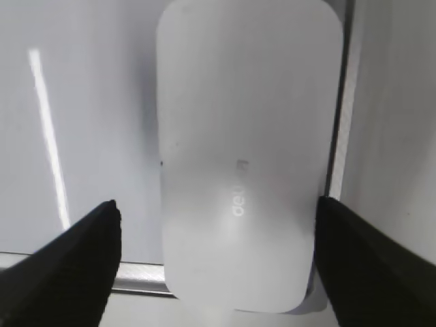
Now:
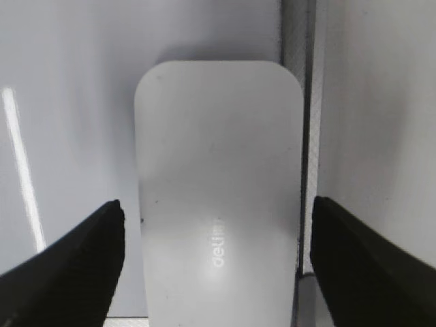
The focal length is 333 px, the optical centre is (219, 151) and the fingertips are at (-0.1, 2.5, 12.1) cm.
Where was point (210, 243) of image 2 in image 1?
[230, 191]
